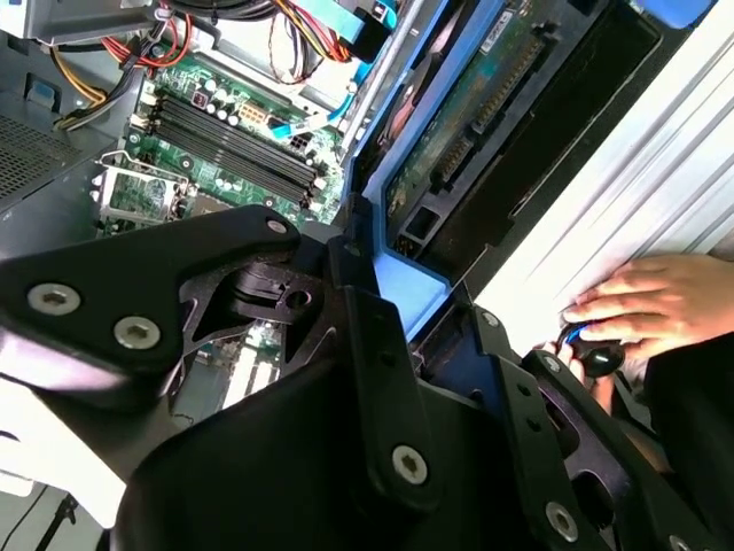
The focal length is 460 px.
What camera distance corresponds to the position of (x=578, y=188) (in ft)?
1.332

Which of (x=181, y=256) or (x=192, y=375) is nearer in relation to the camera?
(x=181, y=256)

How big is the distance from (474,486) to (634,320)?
409 mm

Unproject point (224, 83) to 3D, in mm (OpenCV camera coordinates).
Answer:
(-107, -143, 341)

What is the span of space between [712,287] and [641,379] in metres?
0.445

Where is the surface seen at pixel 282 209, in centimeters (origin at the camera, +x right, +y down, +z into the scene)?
(-7.3, -5.6, 39.8)

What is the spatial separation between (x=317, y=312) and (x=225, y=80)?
0.290 meters

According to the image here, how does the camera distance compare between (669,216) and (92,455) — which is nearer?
(92,455)

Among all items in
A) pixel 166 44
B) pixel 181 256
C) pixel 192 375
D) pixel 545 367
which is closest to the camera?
pixel 181 256

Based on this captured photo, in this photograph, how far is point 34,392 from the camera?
6.2 centimetres

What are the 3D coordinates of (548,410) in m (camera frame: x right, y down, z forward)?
(0.045, 0.034, 0.112)

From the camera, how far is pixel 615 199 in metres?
0.410

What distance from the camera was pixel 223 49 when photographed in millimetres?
339

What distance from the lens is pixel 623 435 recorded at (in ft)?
0.335

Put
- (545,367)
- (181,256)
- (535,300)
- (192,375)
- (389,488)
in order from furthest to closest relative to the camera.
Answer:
(535,300)
(192,375)
(545,367)
(181,256)
(389,488)

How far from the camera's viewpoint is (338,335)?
9.0cm

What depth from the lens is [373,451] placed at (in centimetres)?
6.4

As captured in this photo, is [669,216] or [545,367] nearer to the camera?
[545,367]

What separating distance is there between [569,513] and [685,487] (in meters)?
0.726

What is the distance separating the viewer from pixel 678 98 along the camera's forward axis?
1.191 feet

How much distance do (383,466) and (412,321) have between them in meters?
0.078

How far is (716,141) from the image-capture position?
0.380 m

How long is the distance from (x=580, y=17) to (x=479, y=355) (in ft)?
0.268
